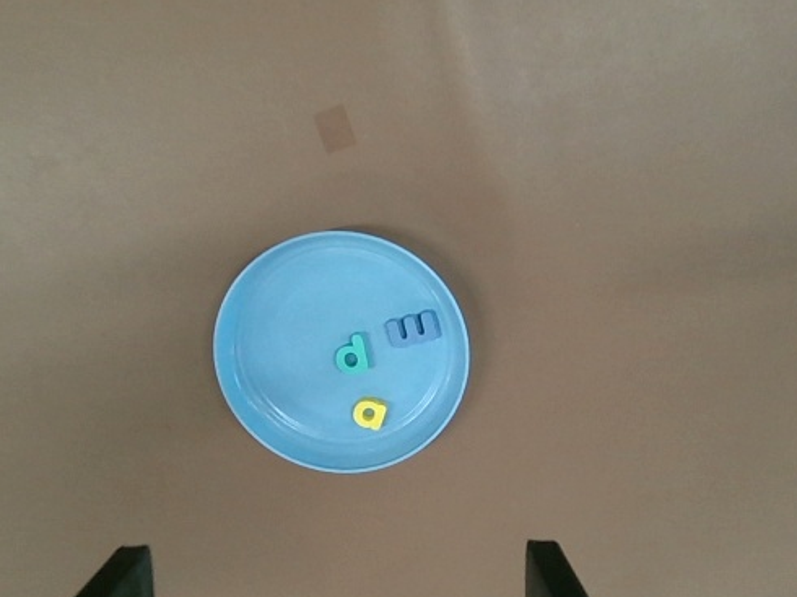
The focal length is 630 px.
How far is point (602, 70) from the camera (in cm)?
44.0
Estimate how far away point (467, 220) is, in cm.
47.5
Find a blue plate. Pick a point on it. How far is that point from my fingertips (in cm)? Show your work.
Where the fingertips would meet: at (342, 554), depth ≈ 16.4 cm
Blue plate: at (342, 357), depth ≈ 49.9 cm
Ahead = object depth - fingertip depth = 49.9 - 16.4 = 33.5 cm
Right of the fingertips ≈ -2.1 cm
Down from the fingertips ≈ -3.0 cm
Straight-line distance = √(ahead² + right² + down²) = √(33.5² + (-2.1)² + (-3.0)²) = 33.7 cm
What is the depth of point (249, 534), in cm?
56.2
